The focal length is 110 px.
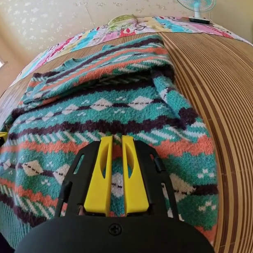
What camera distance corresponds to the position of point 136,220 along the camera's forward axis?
0.142ft

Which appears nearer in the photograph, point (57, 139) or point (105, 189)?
point (105, 189)

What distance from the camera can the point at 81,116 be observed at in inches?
6.76

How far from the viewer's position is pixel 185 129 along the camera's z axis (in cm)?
12.7

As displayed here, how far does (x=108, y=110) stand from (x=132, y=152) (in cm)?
8.7

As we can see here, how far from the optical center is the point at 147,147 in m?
0.104

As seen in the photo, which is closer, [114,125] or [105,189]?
[105,189]

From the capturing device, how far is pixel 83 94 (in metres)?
0.201

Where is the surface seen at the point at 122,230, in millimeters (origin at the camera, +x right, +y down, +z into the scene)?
(-1, 46, 38)

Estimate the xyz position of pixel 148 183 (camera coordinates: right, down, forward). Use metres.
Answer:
(0.015, 0.038, 0.070)

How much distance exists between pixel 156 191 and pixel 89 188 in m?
0.044

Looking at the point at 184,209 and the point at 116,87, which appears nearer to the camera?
the point at 184,209

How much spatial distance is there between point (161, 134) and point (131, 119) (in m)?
0.044

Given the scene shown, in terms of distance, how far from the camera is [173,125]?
13.4 cm

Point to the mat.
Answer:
[246,112]

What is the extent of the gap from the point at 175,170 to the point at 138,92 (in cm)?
12.3

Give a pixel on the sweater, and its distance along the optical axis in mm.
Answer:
(110,104), 172 mm

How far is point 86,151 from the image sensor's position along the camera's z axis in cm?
9.4

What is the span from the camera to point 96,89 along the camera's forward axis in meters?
0.198
